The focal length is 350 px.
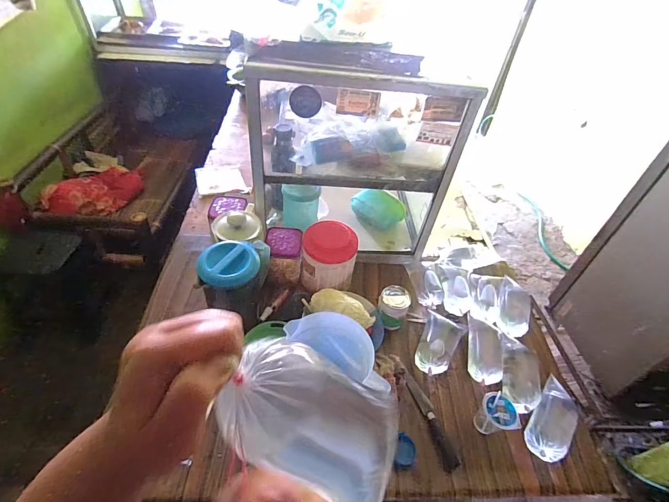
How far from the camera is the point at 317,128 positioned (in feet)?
2.967

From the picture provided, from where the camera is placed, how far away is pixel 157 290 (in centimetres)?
94.3

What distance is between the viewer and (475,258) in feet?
3.830

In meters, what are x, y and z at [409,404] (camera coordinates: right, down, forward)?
(0.168, 0.346, 0.792)

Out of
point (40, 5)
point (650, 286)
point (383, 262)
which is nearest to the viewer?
point (383, 262)

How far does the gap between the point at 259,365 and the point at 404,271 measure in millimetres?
902

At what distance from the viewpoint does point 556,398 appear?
79.6 centimetres

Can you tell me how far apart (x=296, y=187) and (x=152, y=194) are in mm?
1477

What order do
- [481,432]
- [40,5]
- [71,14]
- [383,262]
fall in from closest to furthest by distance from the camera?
[481,432] → [383,262] → [40,5] → [71,14]

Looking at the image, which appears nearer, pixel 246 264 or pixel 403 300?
pixel 246 264

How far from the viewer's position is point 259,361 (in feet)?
0.675

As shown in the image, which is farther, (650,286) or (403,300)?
(650,286)

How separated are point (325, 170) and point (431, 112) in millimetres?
285

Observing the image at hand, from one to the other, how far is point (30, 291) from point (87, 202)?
1.757ft

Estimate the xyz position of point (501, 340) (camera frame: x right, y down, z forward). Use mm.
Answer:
(429, 229, 902)

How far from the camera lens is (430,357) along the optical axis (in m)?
0.823

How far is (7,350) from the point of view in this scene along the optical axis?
145.0cm

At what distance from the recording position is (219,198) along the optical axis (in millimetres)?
1016

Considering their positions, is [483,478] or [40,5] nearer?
[483,478]

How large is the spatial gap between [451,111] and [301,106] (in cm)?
32.5

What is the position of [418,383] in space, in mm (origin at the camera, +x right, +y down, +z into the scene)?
(201, 315, 835)

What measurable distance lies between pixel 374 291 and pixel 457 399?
0.356 m

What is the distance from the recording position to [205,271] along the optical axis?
27.73 inches
